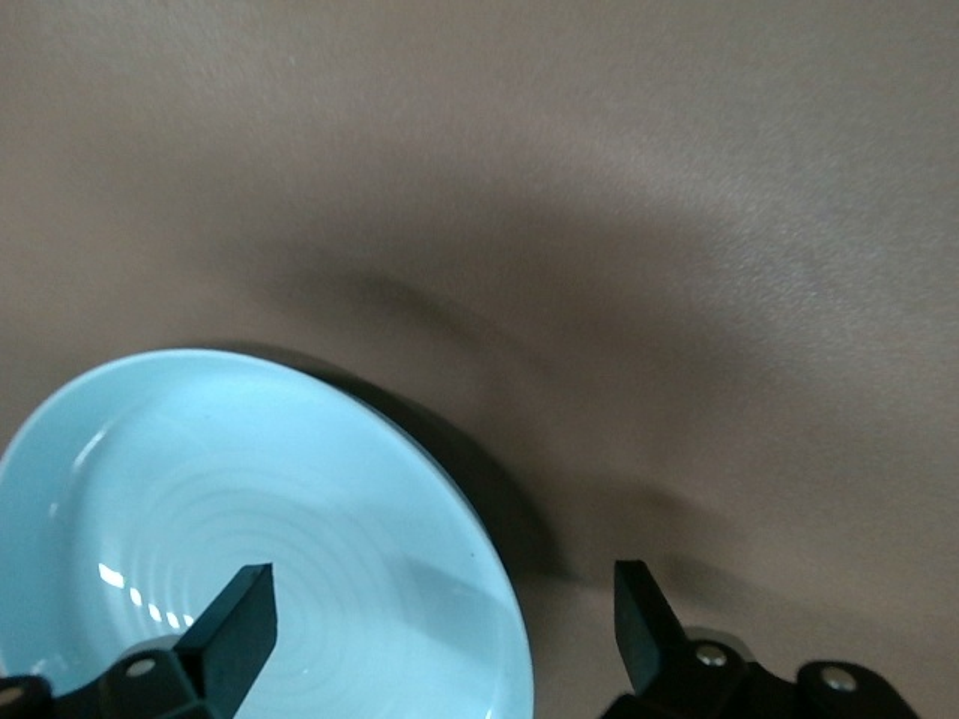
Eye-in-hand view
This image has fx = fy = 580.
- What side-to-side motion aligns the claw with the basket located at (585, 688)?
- I can't spot any basket.
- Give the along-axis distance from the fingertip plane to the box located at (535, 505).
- The camera can't see the box from here.
